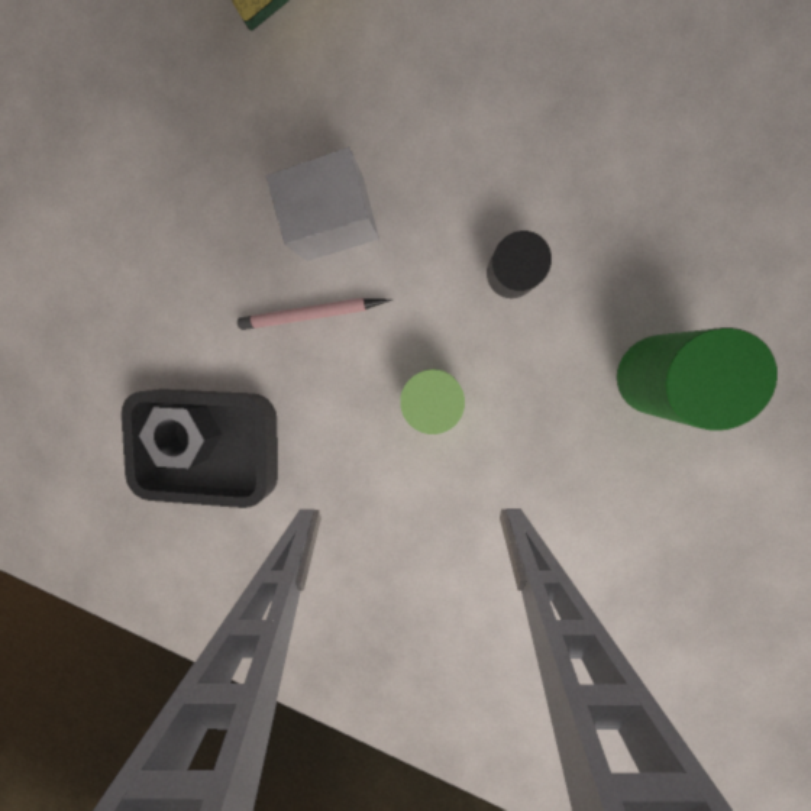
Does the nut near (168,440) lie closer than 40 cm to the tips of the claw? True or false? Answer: True
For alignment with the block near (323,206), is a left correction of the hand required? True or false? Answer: True
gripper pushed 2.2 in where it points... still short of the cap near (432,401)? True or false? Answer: True
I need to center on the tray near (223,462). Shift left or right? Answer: Left.
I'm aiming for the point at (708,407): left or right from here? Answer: Confirmed: right.
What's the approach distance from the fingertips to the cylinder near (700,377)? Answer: About 7.3 cm along the axis.
